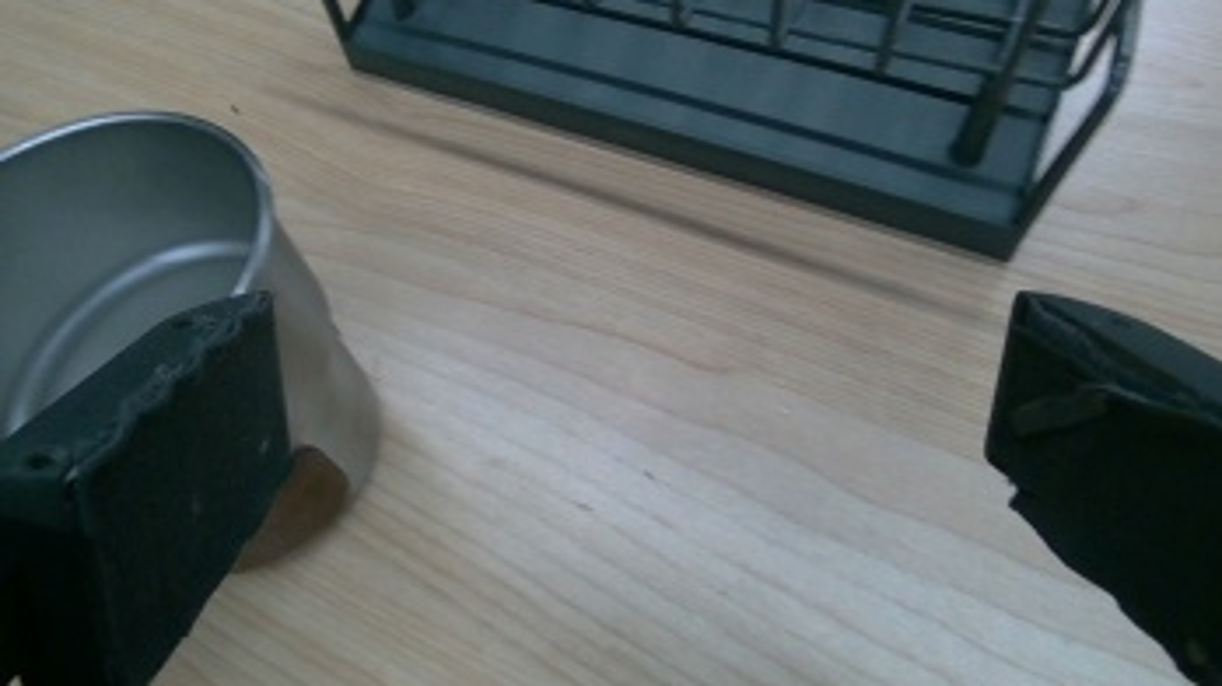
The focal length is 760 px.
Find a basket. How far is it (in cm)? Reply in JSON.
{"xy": [824, 22], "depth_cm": 22.9}
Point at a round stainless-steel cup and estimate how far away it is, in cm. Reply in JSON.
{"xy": [106, 229], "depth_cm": 17.0}
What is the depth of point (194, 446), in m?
0.071
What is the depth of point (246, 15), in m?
0.311
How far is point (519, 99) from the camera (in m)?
0.253
